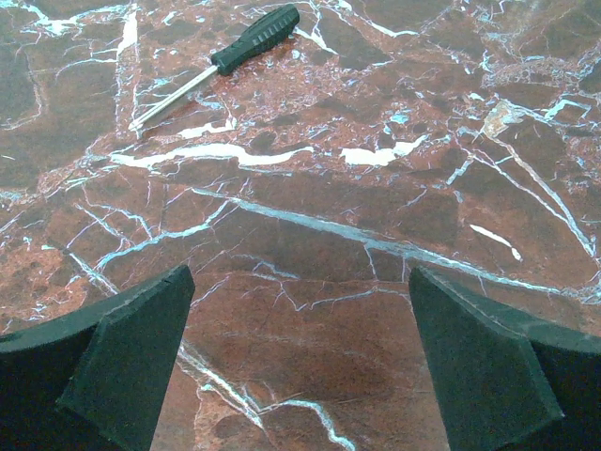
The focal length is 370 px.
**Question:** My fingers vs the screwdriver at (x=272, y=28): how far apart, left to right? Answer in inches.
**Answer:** It's 0.6 in to the left.

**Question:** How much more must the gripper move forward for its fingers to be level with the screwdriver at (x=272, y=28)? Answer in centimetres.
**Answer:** That'd be 18.8 cm.

